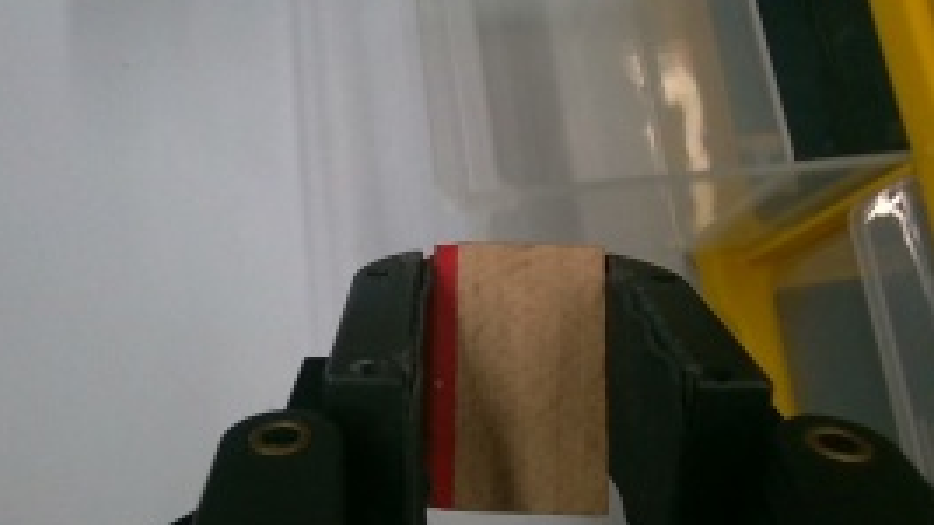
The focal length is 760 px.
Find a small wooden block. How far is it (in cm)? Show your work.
Location: (515, 334)
Edge pixels: (517, 246), (517, 509)
Size in pixels = 509 - 246 = 263 px
Actual size: about 2.8 cm
Distance = focal length * actual size / size in pixels = 760 * 2.8 / 263 = 8.1 cm
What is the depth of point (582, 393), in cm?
8.2
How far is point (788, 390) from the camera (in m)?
0.23
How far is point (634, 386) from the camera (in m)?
0.08
